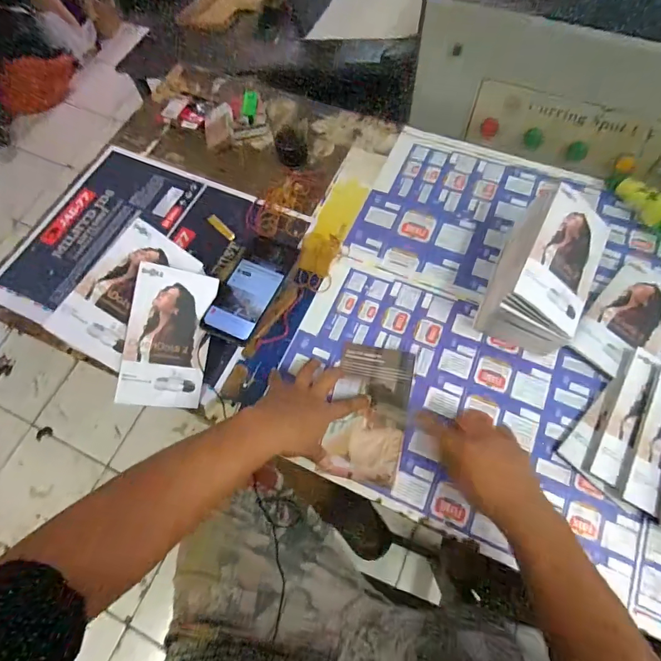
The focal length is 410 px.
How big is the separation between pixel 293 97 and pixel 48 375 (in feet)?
3.966

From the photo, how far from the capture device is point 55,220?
2.231ft

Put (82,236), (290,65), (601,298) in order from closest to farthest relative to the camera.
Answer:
(601,298)
(82,236)
(290,65)

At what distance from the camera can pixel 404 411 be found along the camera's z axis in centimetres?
53.3

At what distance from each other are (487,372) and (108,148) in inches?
29.85

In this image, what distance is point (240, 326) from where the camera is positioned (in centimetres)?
53.5

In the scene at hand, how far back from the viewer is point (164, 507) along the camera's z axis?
1.187 feet

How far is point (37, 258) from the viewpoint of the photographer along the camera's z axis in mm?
645

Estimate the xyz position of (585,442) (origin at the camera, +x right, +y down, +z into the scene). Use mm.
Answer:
(314, 138, 501)

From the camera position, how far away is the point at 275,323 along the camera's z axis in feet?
1.929

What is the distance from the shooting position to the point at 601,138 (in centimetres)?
66.5

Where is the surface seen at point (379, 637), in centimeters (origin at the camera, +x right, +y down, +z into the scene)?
(5.2, 32.5, 43.1)

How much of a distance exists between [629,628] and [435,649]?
19.5cm

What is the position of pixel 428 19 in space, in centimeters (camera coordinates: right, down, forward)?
(15.0, -47.7, 62.5)

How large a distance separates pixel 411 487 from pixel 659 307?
429mm

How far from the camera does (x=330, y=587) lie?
468mm

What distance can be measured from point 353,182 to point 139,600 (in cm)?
121.7

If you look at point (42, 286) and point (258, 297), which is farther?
point (42, 286)

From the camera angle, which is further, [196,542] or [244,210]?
[244,210]

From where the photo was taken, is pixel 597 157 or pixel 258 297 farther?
pixel 597 157

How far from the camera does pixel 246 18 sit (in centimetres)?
112.8

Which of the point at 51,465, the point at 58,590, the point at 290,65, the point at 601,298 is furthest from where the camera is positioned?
the point at 51,465

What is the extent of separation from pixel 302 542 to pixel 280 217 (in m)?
0.477
